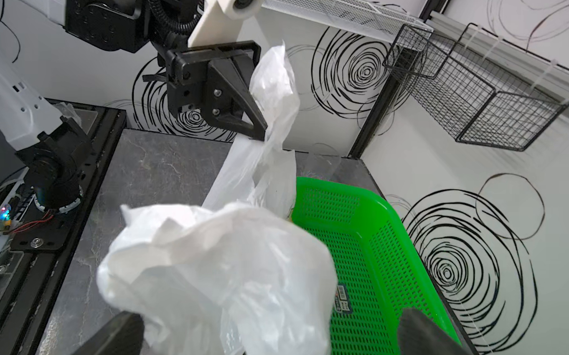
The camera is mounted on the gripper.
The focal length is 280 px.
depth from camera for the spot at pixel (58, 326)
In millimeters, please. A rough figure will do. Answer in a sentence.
From the viewpoint of this photo, the spot at pixel (58, 326) is 374 millimeters away.
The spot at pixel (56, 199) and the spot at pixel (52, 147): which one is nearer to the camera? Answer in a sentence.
Out of the spot at pixel (56, 199) and the spot at pixel (52, 147), closest to the camera is the spot at pixel (52, 147).
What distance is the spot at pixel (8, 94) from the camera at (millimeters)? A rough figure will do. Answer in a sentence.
Measured from the camera, the spot at pixel (8, 94) is 350 millimeters away.
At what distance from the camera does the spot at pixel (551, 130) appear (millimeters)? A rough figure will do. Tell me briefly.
The depth of the spot at pixel (551, 130) is 509 millimeters.
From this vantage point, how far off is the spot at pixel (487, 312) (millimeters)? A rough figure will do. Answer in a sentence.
The spot at pixel (487, 312) has a depth from the camera of 582 millimeters.
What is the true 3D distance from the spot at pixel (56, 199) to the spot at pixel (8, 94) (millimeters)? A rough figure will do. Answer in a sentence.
The actual distance between the spot at pixel (56, 199) and the spot at pixel (8, 94) is close to 172 millimeters.
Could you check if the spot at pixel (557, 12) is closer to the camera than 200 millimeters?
No.
